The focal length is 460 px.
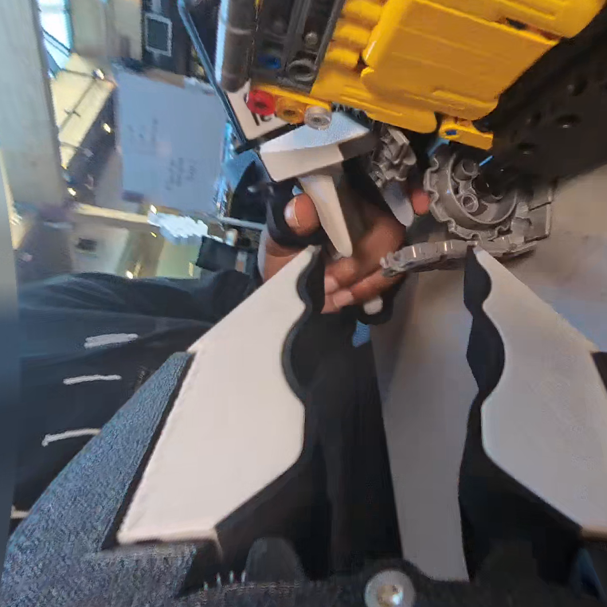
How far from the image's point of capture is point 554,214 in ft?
0.490

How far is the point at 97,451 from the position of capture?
81mm

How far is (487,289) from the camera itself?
4.28 inches

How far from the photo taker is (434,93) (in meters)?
0.113

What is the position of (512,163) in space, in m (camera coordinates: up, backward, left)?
(0.045, -0.136, -0.068)

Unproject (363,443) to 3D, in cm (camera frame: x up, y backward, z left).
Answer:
(-9.0, -29.7, -4.4)

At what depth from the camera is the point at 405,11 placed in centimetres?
8.9

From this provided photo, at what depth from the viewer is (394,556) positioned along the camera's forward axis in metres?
0.250

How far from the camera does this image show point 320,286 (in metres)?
0.129

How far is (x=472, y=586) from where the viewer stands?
5.0 centimetres

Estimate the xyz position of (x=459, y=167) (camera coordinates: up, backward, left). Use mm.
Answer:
(48, -153, -57)

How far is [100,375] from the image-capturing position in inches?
13.49
